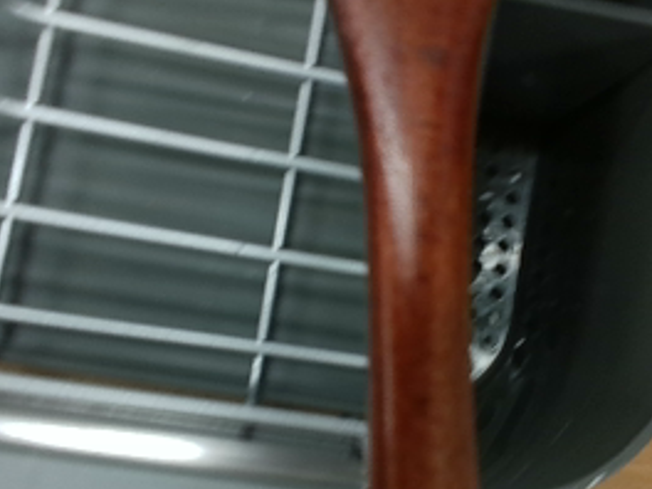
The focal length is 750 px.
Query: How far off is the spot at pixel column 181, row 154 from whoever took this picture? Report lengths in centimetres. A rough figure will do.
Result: 26
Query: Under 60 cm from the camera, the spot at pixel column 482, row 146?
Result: yep
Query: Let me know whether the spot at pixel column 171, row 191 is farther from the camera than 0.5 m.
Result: nope
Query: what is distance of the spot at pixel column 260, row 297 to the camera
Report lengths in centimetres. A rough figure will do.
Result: 26
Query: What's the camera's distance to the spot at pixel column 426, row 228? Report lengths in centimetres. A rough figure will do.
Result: 8
